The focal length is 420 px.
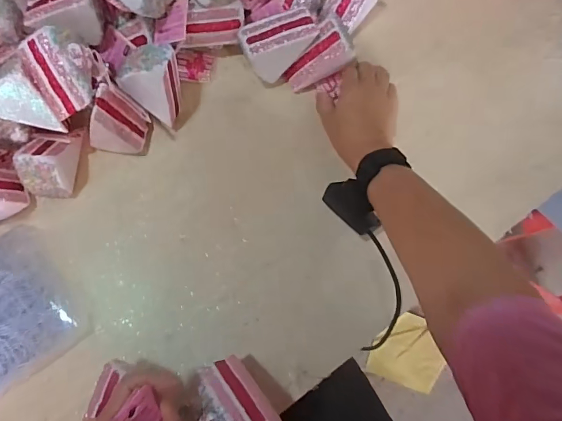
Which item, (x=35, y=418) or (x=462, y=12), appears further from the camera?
(x=462, y=12)

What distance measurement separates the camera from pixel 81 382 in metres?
0.471

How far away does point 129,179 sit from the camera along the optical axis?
53.0cm

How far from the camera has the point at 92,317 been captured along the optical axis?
1.604 feet

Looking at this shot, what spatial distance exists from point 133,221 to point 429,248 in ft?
1.136

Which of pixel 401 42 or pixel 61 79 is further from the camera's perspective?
pixel 401 42

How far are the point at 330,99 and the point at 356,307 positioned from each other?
10.37 inches

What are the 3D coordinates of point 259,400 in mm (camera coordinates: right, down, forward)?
(-22, 187, 411)

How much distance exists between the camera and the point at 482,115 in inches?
23.06

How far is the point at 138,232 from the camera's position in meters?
0.521

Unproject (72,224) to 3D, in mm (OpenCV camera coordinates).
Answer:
(-267, 18, 506)

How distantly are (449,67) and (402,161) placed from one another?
19.8 centimetres

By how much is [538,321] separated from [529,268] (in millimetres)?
1393

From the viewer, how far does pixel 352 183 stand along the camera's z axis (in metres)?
0.498

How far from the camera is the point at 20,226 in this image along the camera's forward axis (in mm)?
501

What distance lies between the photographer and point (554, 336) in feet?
1.011

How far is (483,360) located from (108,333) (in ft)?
1.294

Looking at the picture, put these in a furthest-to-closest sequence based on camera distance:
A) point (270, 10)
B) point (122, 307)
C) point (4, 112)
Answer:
point (270, 10)
point (122, 307)
point (4, 112)

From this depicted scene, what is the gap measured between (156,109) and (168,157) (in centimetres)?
6.6

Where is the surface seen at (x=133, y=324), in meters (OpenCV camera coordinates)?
(-0.182, 0.140, 0.494)

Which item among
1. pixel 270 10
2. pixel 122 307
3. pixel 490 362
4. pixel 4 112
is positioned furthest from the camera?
pixel 270 10

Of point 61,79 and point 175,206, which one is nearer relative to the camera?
point 61,79

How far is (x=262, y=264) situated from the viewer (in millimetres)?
520
